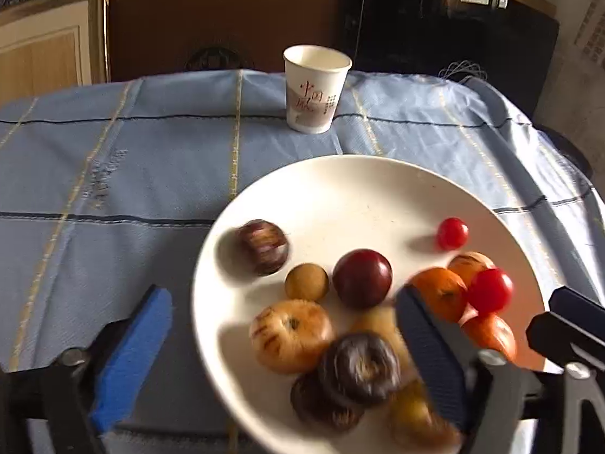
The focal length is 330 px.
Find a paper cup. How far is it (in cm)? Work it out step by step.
Location: (317, 96)
Edge pixels: (285, 89), (342, 89)
Span in the image = 342 − 285 = 57 px
True span ≈ 6.0 cm
Distance from the camera = focal length × true span ÷ span in the image = 330 × 6.0 ÷ 57 = 34.7 cm
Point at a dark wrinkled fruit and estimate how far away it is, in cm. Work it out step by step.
Location: (263, 245)
Edge pixels: (251, 221), (278, 270)
Span in the image = √((278 − 251)² + (270 − 221)²) = 56 px
True span ≈ 3.8 cm
Distance from the camera = focal length × true span ÷ span in the image = 330 × 3.8 ÷ 56 = 22.4 cm
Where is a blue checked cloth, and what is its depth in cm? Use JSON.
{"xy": [70, 182], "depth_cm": 28.5}
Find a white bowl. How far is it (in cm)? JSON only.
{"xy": [341, 182], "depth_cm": 28.3}
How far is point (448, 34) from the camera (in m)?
1.007
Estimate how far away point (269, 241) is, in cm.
21.7
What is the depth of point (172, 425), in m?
0.156
